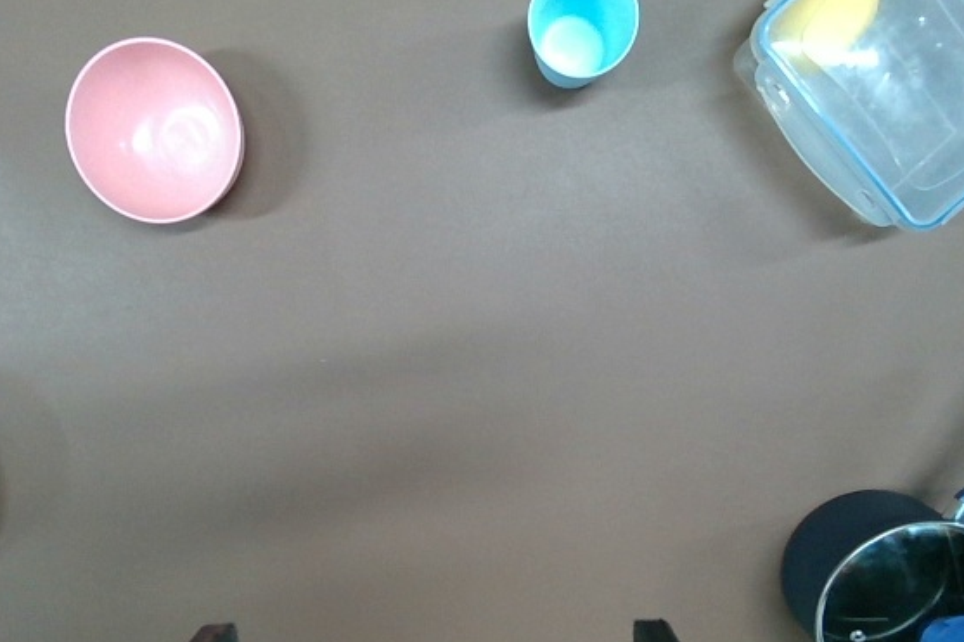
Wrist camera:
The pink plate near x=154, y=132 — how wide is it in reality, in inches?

approx. 5.2 in

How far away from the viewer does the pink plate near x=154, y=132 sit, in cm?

approx. 54.7 cm

